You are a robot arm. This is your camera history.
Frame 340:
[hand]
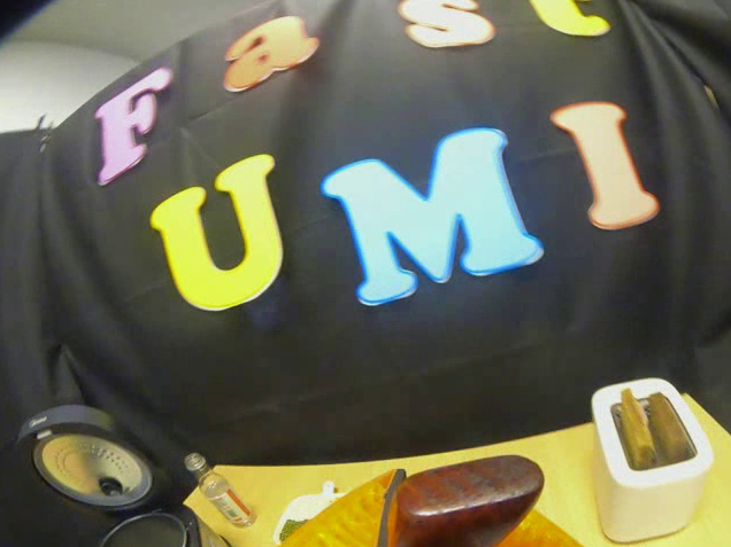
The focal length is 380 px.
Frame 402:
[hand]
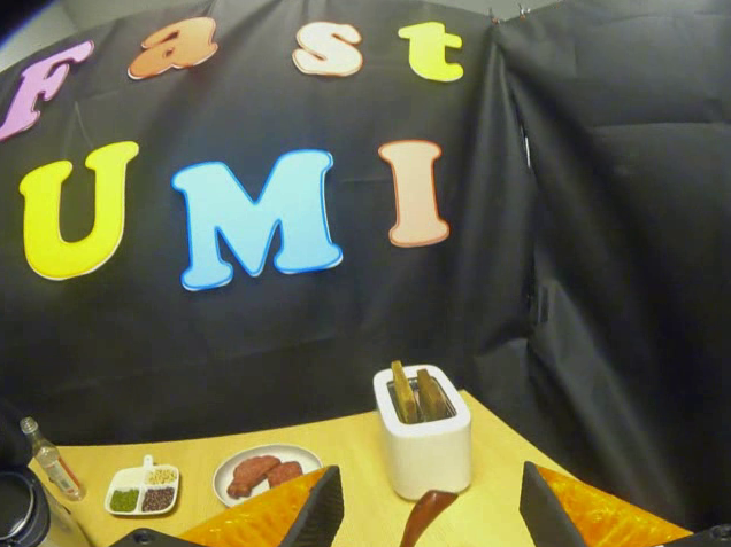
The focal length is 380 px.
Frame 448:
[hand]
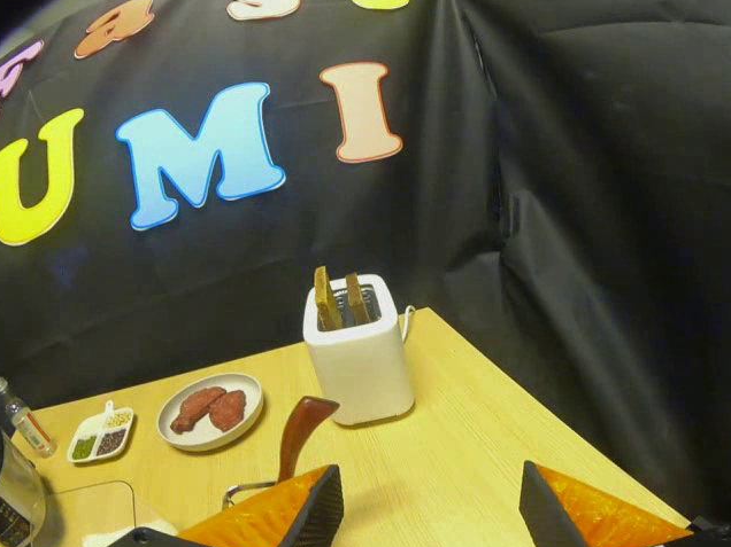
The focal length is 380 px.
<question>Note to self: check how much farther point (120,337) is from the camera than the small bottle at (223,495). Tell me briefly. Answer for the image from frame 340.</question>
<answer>Depth difference is 0.304 m.</answer>
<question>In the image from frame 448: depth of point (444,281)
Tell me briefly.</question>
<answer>Roughly 0.966 m from the viewpoint.</answer>
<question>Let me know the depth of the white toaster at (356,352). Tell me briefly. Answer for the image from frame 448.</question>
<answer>It's about 0.426 m away.</answer>
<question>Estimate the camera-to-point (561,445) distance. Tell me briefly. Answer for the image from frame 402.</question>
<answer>Close to 0.784 m.</answer>
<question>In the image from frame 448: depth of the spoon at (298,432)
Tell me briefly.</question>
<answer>0.274 m.</answer>
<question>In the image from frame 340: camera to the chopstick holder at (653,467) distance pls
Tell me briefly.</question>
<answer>Looks like 0.232 m.</answer>
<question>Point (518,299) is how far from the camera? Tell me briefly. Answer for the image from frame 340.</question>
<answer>I'd say 0.635 m.</answer>
